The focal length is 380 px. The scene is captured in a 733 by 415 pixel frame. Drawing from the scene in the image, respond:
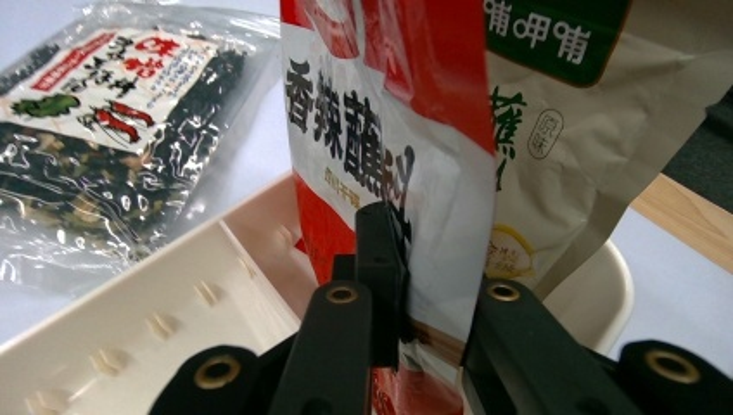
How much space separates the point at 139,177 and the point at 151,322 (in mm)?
89

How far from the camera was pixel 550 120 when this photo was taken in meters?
0.12

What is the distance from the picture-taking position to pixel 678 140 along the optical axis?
0.09 m

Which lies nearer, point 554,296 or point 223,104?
point 554,296

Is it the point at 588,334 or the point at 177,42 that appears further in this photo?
the point at 177,42

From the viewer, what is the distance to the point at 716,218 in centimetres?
28.4

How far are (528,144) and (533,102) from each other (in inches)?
0.55

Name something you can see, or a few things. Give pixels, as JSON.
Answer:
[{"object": "red pouch", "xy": [381, 130]}]

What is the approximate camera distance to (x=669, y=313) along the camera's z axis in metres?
0.22

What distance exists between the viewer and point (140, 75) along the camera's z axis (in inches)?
10.26

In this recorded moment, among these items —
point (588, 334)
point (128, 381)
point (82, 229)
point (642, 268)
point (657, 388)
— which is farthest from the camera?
point (642, 268)

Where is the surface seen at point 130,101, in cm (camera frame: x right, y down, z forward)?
(-15.4, -7.0, 24.4)

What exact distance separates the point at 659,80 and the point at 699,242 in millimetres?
252

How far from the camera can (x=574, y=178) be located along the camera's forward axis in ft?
0.39

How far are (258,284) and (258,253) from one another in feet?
0.06

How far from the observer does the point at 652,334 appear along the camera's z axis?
0.21 meters

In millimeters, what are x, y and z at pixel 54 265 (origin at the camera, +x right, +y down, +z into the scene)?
(-165, 31, 198)

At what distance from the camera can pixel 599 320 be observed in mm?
124
